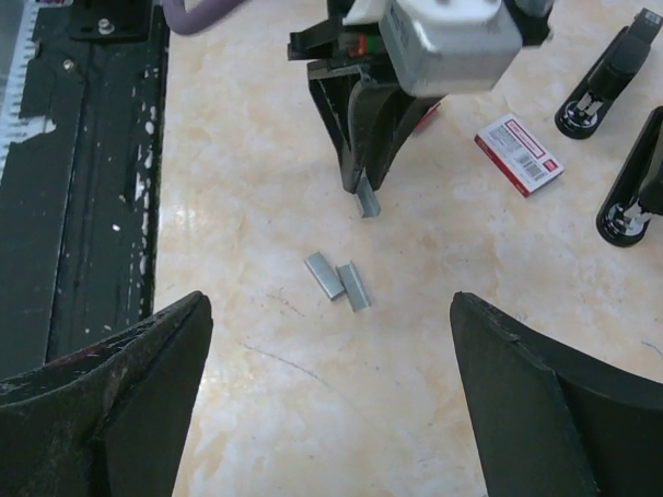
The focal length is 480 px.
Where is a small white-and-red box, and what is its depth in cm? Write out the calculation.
Location: (524, 160)
Endpoints: (492, 124), (545, 183)
Apparent size = √((545 − 492)² + (183 − 124)²) = 79 px
Physical size ≈ 6.6 cm
Depth = focal length × physical size ÷ apparent size = 480 × 6.6 ÷ 79 = 40.1 cm
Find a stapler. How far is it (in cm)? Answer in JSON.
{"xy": [660, 174], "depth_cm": 32.5}
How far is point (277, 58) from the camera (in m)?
0.439
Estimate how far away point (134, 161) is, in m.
0.388
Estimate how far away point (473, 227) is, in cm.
37.7
